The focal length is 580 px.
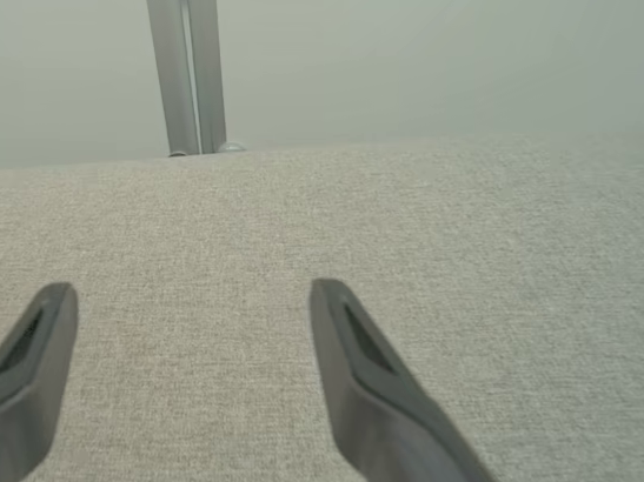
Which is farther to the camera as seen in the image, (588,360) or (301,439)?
(588,360)

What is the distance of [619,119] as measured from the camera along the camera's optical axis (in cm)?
76.1

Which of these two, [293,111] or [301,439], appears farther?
[293,111]

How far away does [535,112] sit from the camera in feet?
2.443

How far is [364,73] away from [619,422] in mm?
539

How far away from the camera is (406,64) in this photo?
0.696 meters

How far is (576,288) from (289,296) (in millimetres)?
124

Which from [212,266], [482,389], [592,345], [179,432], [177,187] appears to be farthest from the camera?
[177,187]

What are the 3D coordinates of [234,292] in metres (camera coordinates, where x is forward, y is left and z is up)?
(0.267, 0.040, -0.024)

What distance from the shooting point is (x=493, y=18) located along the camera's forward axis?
676 mm

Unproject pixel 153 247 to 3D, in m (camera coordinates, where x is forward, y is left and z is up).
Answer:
(0.295, 0.087, -0.003)

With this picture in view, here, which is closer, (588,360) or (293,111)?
(588,360)

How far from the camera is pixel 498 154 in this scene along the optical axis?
413mm

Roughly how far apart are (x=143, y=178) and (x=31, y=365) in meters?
0.318

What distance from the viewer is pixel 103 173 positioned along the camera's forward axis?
1.281ft

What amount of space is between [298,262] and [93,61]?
48.2cm

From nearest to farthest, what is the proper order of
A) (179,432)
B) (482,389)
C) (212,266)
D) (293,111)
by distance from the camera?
1. (179,432)
2. (482,389)
3. (212,266)
4. (293,111)

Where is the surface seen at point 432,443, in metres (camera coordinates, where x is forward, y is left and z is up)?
(0.077, -0.013, -0.025)

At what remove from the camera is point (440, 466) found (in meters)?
0.074

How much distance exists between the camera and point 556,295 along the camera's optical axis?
0.919ft

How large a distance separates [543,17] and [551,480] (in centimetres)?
59.1

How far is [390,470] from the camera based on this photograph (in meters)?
0.077

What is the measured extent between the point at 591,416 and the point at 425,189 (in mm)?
167
